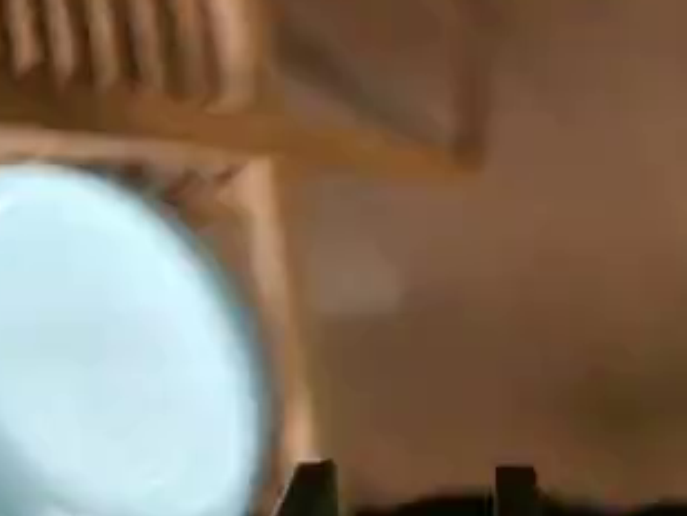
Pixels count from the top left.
- the spot at (307, 50) vs the spot at (12, 85) nearer: the spot at (12, 85)
- estimated depth of the spot at (456, 450): 777 millimeters
- far object the spot at (494, 365) vs the spot at (85, 328): the spot at (494, 365)
- Euclidean the spot at (456, 450)–the spot at (307, 50): 438 millimeters
- the spot at (579, 96) camera depth: 443 millimeters
- camera depth of the spot at (198, 123): 292 millimeters
- true distance the spot at (579, 96) to the spot at (12, 85): 305 millimeters
